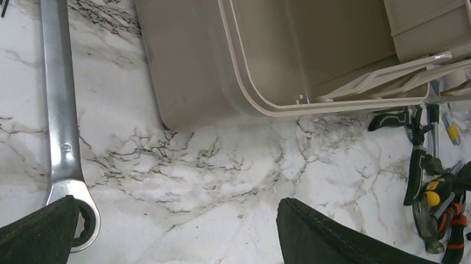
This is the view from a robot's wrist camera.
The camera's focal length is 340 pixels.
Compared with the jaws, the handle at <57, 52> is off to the left.
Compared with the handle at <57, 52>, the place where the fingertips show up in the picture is lower.
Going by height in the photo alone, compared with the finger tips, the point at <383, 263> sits lower.
